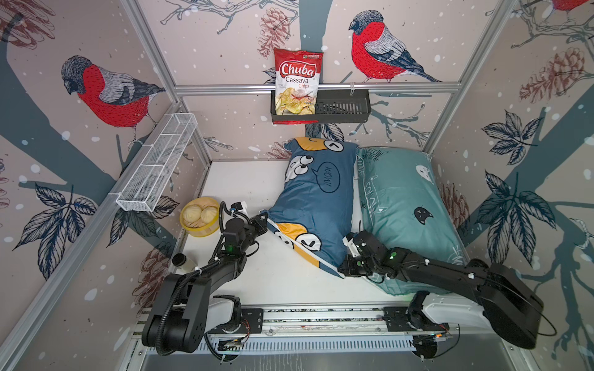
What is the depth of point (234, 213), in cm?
77.5
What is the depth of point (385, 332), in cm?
72.6
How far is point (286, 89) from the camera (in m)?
0.869
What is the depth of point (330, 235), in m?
0.838
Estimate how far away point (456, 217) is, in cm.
100.6
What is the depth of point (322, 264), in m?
0.831
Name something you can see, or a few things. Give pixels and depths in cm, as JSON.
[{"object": "red Chuba chips bag", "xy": [298, 72], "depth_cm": 84.5}, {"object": "white wire mesh basket", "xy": [143, 192], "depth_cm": 71.0}]
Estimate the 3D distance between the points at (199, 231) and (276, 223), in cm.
33.5
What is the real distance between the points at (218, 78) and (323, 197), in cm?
65.3
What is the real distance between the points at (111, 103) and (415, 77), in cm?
109.3
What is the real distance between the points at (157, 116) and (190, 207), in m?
0.390
